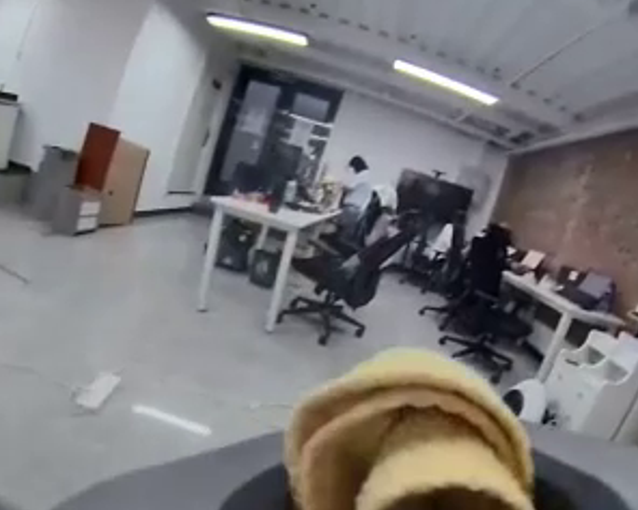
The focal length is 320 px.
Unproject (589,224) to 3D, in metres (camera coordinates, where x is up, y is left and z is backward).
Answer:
(0.302, -2.593, -2.444)

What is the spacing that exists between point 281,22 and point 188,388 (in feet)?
12.373

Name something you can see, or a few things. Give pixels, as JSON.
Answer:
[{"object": "cloth", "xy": [406, 491]}]

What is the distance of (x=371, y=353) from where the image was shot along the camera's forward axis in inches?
87.41

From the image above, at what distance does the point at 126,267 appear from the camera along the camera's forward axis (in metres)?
2.539

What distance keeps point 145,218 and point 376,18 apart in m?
3.592

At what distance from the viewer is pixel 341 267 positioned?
2251mm

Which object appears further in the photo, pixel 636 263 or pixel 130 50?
pixel 130 50

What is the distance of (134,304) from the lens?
205.2 cm

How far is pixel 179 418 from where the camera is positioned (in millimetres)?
1266

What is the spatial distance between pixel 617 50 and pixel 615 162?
1.100m

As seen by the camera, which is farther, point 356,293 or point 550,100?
point 550,100

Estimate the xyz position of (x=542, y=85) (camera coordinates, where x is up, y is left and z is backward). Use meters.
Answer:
(1.950, -2.378, -2.789)

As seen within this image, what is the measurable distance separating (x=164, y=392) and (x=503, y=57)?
3848 millimetres

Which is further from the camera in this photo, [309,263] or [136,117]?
[136,117]

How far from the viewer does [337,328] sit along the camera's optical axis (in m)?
2.536

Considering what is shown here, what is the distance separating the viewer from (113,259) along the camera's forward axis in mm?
2605

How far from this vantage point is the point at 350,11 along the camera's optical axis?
9.820 feet
